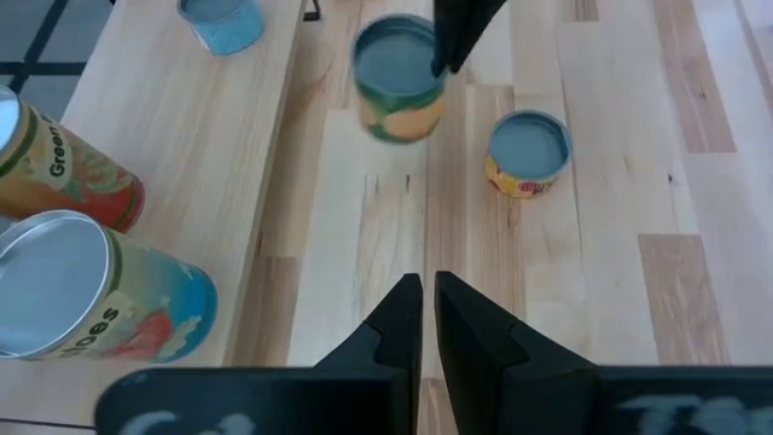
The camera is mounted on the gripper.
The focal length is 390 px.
<question>In the direction the fingers point, how far is the tin at pixel column 103, row 300 ahead of the jaws? Roughly is fine.</question>
<answer>~2 inches</answer>
<question>In the direction the fingers point, how far is the shiny-topped can at pixel column 529, row 146 ahead of the jaws? Roughly is fine.</question>
<answer>~9 inches</answer>
<question>Could you work out how far sideways the hand needs to shift to line up with the tin at pixel column 103, row 300? Roughly is fine.</question>
<answer>Left: 6 inches</answer>
<question>teleop check: sideways distance from claw to the shiny-topped can at pixel column 529, row 146? Roughly is fine.</question>
<answer>Right: 4 inches</answer>
